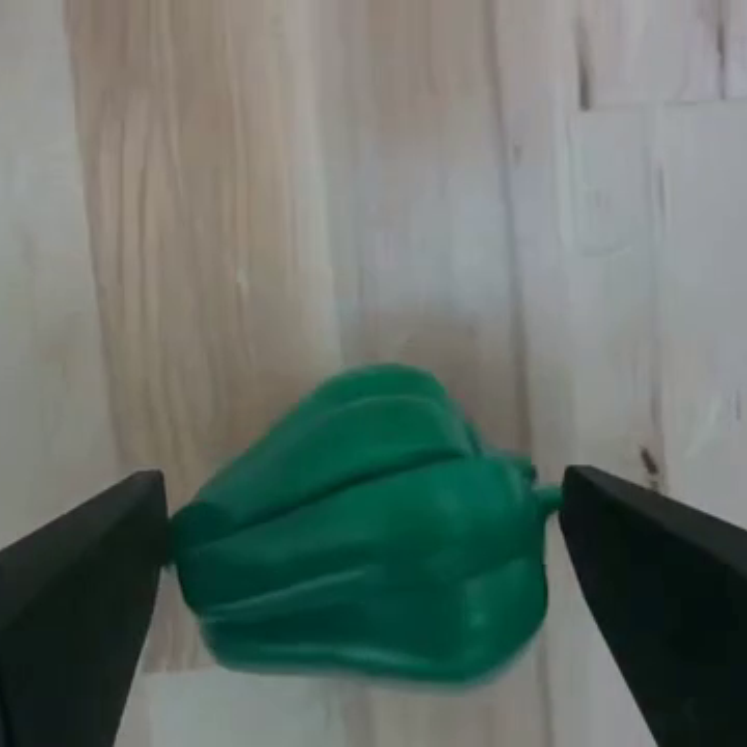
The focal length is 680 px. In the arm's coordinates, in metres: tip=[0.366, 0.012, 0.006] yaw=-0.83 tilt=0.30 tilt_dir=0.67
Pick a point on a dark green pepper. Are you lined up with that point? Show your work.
Dark green pepper: at (360, 517)
Spot straight below the gripper: (365, 493)
Gap right in the picture ≈ -0.003 m
Gap up in the picture ≈ 0.000 m
Picture right, in the arm's axes = (cos(yaw), sin(yaw)) = (cos(-0.83), sin(-0.83)) = (0.675, -0.738)
Picture up, in the arm's axes = (-sin(yaw), cos(yaw)) = (0.738, 0.675)
Move = gap right · picture right + gap up · picture up = -0.003 · (0.675, -0.738) + 0.000 · (0.738, 0.675) = (-0.002, 0.002) m
Target = tip + move = (0.366, 0.012) + (-0.002, 0.002) = (0.364, 0.014) m
Length of the move = √((-0.002)² + 0.002²) = 0.003 m
Lined up (within 0.02 m)? 0.003 < 0.02, so yes
